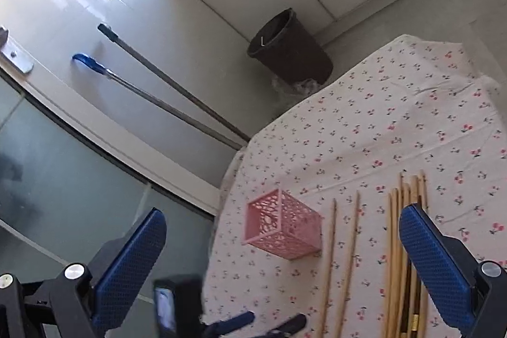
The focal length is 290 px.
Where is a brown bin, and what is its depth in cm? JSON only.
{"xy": [288, 48], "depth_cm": 107.3}
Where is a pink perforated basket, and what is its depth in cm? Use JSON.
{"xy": [282, 230], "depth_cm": 36.6}
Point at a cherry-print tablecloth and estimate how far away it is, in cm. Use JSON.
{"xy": [383, 124], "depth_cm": 46.4}
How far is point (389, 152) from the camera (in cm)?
42.9
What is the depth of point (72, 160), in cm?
49.3
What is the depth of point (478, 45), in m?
0.704
